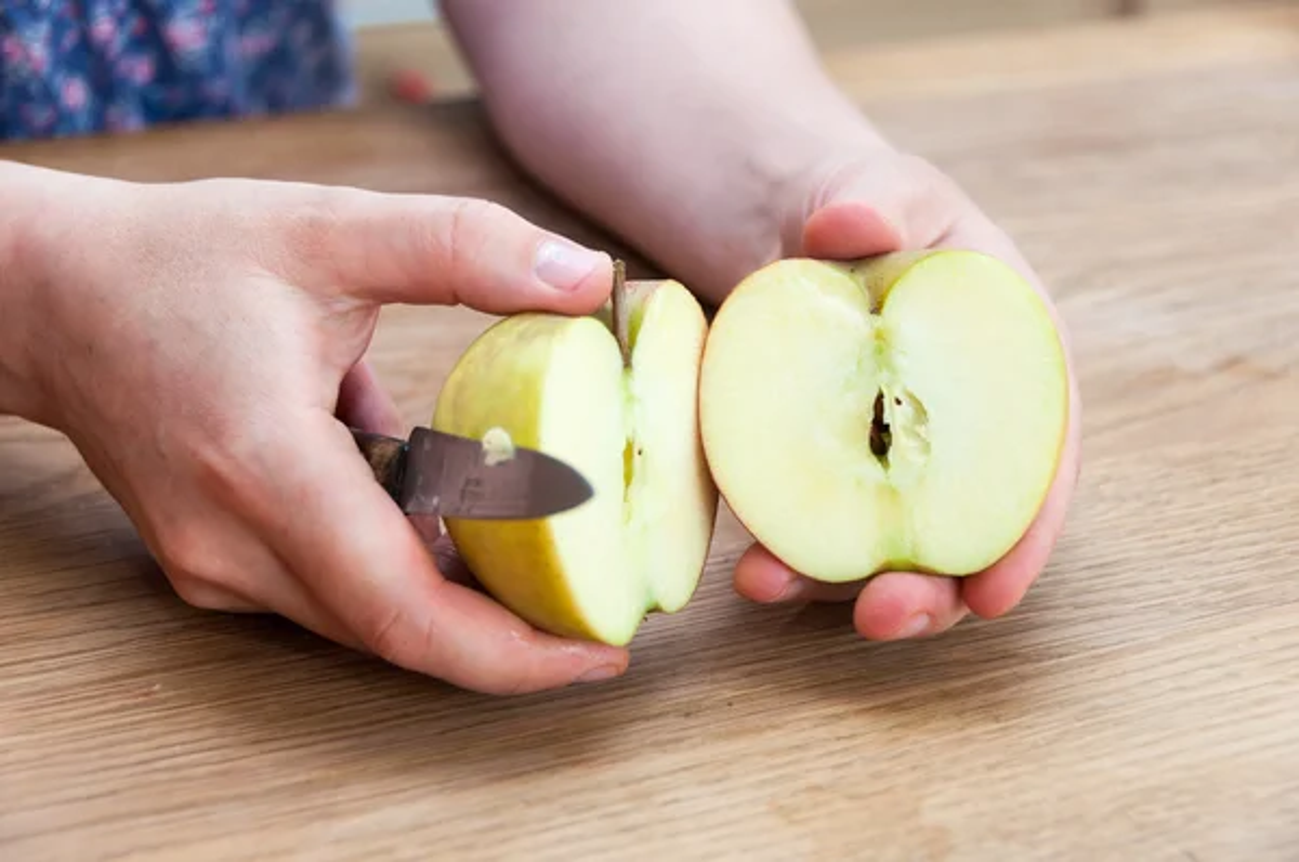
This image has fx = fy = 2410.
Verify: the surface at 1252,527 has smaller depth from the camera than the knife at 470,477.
No

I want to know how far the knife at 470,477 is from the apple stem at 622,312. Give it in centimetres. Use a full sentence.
Taking depth into account, the knife at 470,477 and the apple stem at 622,312 are 5.1 cm apart.

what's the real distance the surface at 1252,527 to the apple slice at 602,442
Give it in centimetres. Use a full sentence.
In the real scene, the surface at 1252,527 and the apple slice at 602,442 are separated by 17.9 cm, point to point.

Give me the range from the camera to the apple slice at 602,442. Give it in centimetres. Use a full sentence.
Measured from the camera, the apple slice at 602,442 is 48.7 cm away.

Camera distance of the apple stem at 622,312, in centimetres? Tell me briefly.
The depth of the apple stem at 622,312 is 49.7 cm.

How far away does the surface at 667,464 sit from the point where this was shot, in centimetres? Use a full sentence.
From the look of it, the surface at 667,464 is 50.4 cm from the camera.

